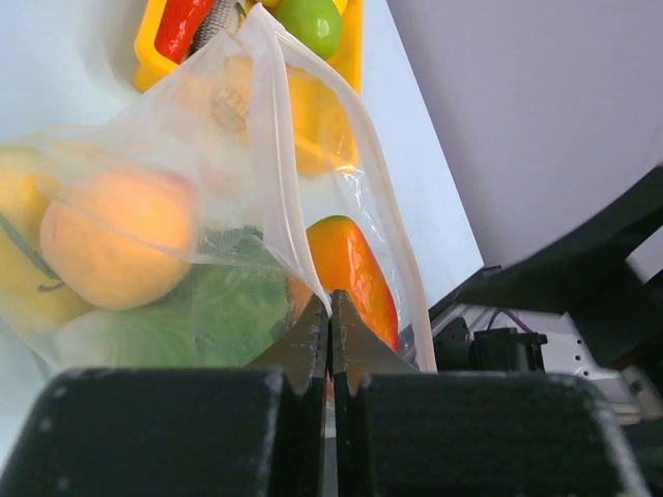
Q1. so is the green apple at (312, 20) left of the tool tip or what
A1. Yes

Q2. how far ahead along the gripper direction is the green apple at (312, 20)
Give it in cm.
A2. 43.0

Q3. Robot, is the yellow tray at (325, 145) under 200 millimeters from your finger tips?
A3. No

